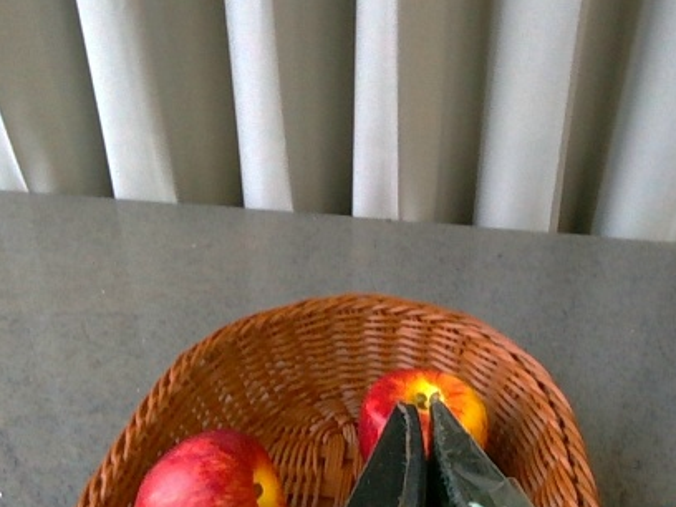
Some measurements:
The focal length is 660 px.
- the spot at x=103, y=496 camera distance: 30.4 cm
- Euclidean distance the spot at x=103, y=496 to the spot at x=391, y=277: 34.9 cm
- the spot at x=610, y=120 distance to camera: 64.8 cm
